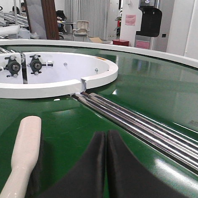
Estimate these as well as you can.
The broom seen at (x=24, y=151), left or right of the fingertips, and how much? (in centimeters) 11.3 left
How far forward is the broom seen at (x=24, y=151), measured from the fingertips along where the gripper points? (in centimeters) 15.1
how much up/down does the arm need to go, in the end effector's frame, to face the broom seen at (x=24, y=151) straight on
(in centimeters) 11.4 down
